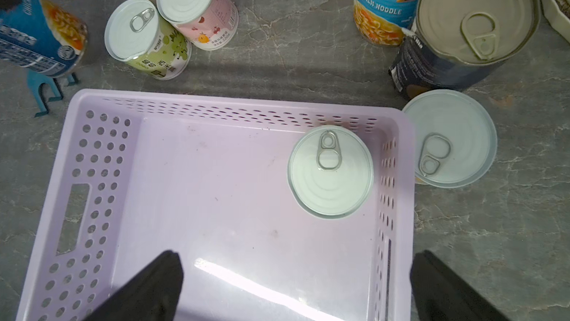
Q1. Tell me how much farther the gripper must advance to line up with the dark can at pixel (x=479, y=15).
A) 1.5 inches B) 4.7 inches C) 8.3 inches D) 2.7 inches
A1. B

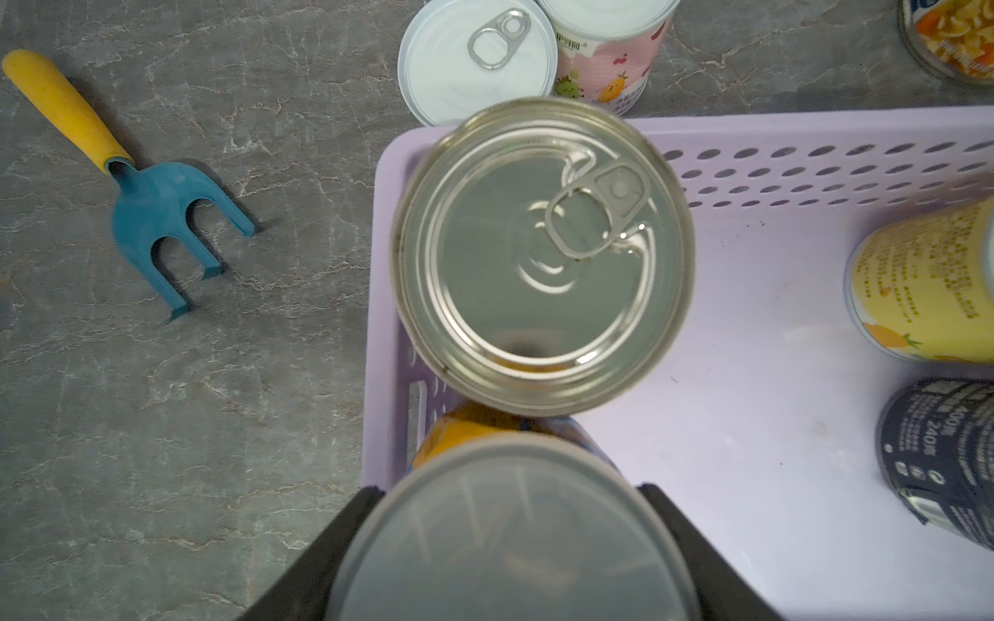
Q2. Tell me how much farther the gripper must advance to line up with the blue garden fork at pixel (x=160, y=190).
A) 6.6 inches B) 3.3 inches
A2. A

